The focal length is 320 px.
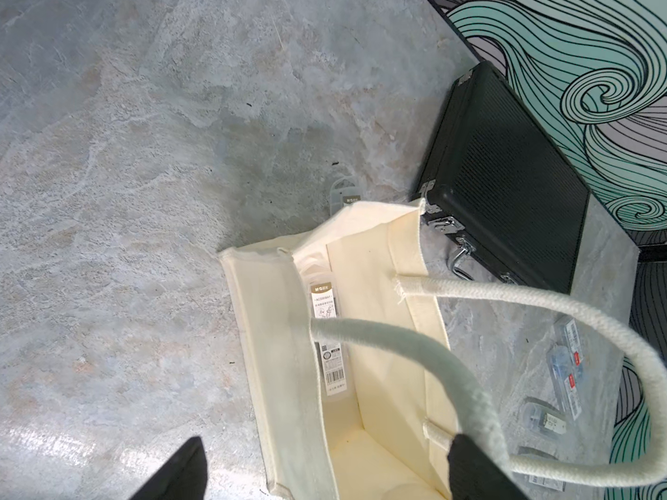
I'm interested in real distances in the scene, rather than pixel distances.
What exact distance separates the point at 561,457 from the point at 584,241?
1.299ft

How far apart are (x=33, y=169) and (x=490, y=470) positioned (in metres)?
0.351

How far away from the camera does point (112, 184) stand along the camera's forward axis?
10.99 inches

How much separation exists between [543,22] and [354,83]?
0.330m

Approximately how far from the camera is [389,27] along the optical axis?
45.0 centimetres

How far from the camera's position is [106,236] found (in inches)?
10.76

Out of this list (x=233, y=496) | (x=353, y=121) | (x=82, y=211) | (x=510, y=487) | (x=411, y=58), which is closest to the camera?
(x=510, y=487)

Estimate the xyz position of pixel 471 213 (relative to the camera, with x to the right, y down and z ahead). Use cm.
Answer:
(17.5, -4.2, 40.8)

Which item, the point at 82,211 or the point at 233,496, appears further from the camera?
the point at 233,496

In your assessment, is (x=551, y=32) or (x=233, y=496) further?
(x=551, y=32)

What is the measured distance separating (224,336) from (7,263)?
17.6 centimetres

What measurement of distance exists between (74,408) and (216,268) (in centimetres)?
15.4

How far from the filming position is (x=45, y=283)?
0.251 meters

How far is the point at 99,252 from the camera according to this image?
0.886 ft

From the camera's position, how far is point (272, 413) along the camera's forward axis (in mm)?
284

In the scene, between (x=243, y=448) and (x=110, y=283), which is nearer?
(x=110, y=283)

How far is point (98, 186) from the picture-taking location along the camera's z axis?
27.4 centimetres

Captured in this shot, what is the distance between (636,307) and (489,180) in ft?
2.231

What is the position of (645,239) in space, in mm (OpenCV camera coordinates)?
(774, -24, 805)

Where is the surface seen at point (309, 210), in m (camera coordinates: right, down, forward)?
(-0.028, -0.041, 0.368)

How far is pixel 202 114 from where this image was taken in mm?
322

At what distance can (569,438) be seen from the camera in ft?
1.906

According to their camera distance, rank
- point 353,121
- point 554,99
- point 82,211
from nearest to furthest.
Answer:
point 82,211 < point 353,121 < point 554,99
